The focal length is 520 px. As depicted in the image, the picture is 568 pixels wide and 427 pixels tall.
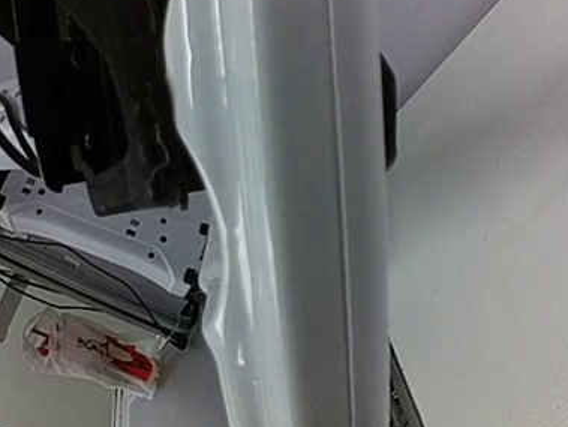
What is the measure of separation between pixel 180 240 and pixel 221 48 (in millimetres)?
420

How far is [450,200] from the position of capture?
0.479 metres

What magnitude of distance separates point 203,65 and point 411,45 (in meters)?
0.614

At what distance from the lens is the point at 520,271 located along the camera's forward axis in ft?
1.227

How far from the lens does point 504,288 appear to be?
38.2 cm

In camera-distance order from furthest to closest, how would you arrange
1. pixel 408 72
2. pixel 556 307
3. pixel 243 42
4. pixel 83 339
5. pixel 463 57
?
pixel 83 339 > pixel 408 72 > pixel 463 57 > pixel 556 307 > pixel 243 42

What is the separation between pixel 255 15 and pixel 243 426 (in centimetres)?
5.7

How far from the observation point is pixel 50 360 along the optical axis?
0.701 m

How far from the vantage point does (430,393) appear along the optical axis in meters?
0.395

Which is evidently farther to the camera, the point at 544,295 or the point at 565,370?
the point at 544,295

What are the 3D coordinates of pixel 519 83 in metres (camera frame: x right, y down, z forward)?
(0.233, -0.129, 0.464)

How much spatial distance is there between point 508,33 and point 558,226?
258 millimetres

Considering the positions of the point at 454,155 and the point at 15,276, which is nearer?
the point at 454,155

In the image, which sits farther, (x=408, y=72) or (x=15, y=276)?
(x=15, y=276)

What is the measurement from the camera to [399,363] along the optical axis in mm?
438

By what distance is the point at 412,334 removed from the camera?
0.441 metres

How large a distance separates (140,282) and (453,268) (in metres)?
0.463

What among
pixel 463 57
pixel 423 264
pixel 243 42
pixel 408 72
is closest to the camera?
pixel 243 42

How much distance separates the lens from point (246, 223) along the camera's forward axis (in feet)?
0.197

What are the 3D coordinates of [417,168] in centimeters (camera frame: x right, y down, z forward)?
(14.3, -4.8, 54.0)

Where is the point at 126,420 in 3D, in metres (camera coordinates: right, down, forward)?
(-0.288, 0.373, 0.856)

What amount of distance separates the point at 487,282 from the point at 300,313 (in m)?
0.378

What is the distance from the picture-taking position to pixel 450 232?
18.02 inches
